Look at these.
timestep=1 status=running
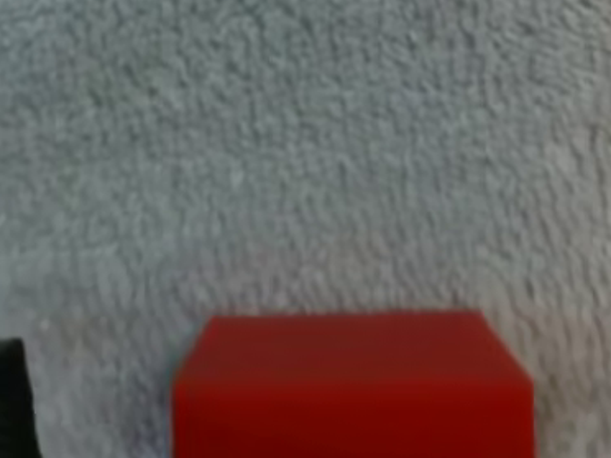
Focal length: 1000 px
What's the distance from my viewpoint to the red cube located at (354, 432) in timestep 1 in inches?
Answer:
4.4 inches
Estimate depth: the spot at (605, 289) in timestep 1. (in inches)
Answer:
5.9 inches
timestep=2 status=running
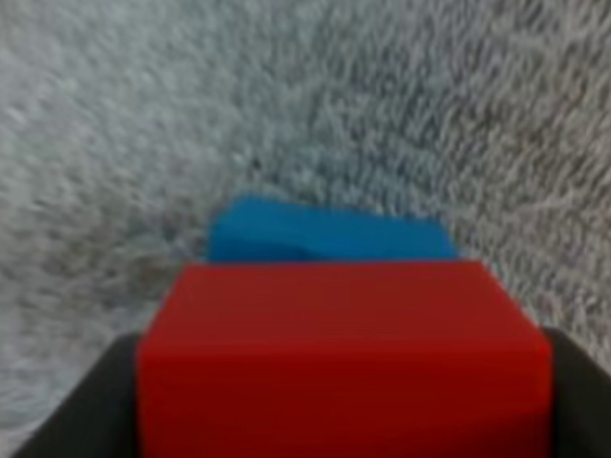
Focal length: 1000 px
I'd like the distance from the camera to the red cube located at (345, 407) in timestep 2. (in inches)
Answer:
4.2 inches
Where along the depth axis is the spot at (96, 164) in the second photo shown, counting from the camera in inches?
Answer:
7.6 inches
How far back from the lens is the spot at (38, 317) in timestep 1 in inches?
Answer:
5.8 inches
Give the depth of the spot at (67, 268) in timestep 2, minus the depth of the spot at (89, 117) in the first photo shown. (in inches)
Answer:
2.1 inches
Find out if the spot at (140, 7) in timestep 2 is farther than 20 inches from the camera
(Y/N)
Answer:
N
